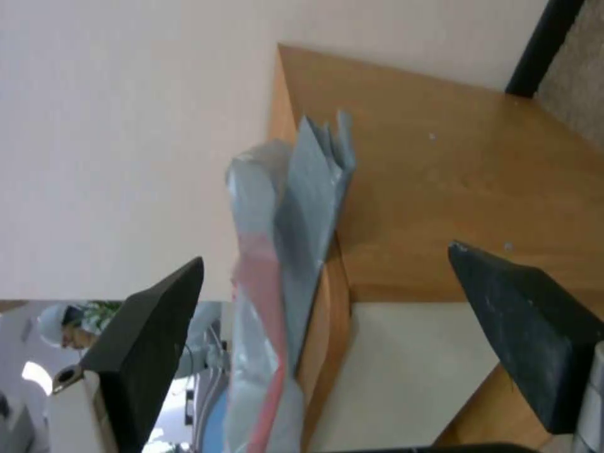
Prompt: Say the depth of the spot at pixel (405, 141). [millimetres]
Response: 321 millimeters.

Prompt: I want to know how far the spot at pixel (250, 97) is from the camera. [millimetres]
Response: 446 millimeters.

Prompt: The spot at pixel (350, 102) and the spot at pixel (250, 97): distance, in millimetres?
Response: 168 millimeters.

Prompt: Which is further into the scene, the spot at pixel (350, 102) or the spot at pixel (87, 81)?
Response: The spot at pixel (87, 81).

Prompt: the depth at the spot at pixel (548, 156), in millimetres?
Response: 384 millimeters.

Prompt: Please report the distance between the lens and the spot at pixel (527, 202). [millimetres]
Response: 304 millimeters.

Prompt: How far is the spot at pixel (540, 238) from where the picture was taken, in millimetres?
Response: 270 millimeters.

